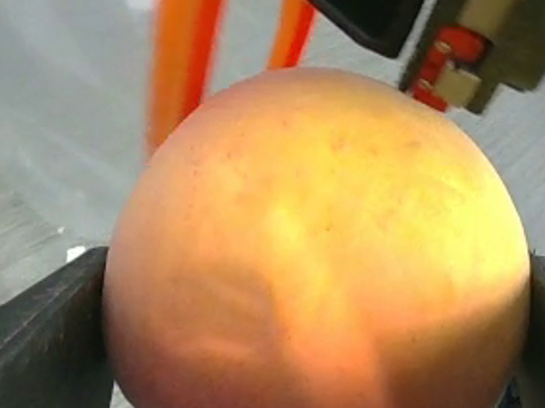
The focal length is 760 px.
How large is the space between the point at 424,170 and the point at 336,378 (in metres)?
0.034

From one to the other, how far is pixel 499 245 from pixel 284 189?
0.115 feet

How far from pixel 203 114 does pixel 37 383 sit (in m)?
0.050

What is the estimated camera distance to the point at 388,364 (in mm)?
107

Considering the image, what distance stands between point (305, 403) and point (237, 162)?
0.037 meters

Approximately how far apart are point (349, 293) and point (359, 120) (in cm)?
2.8

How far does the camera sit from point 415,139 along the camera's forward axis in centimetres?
11.7

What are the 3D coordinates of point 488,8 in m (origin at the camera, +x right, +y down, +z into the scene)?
(0.035, -0.031, 0.118)

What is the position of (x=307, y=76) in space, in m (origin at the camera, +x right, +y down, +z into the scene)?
(0.006, -0.022, 0.131)

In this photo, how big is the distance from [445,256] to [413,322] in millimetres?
11

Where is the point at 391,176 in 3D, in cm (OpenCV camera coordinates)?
(1.8, -0.4, 11.3)

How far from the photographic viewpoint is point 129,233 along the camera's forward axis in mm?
120

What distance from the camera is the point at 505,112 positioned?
61.8 cm

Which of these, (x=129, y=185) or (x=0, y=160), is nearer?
(x=0, y=160)

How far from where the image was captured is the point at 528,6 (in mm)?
114

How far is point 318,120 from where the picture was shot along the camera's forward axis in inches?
4.67

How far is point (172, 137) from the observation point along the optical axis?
129 mm

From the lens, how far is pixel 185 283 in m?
0.111

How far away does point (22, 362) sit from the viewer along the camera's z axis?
0.324ft
